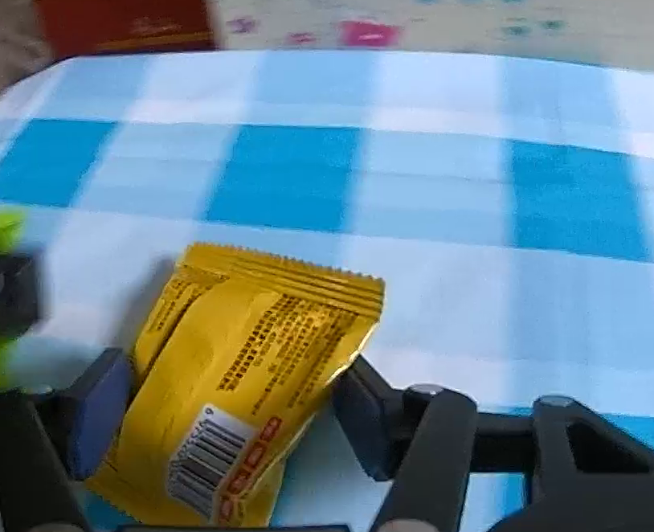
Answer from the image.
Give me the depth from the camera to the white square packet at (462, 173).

can't see any white square packet

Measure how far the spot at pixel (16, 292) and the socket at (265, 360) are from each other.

socket not visible

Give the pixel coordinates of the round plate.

not in this picture

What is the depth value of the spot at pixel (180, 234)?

0.207m

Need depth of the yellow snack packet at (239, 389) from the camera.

0.126m

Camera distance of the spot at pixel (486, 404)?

0.162m

